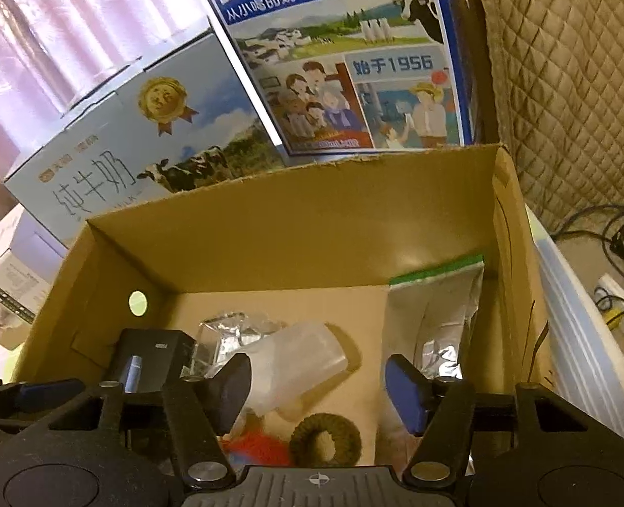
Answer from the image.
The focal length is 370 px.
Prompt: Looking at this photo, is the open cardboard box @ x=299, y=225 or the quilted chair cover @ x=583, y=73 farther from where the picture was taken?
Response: the quilted chair cover

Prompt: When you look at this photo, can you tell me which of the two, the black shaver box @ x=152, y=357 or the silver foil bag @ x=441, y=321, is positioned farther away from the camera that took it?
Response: the black shaver box

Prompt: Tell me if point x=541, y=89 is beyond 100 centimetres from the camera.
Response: no

